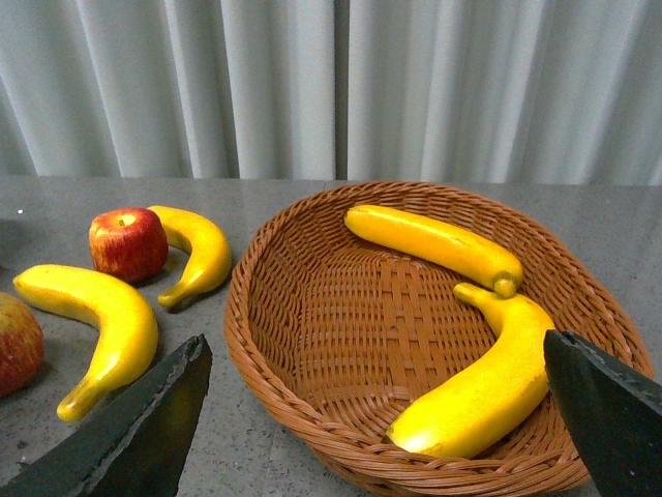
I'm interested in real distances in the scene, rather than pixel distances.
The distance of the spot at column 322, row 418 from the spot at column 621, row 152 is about 67.9cm.
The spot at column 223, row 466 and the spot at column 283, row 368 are 6.7cm apart.
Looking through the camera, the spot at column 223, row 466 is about 23.7cm away.
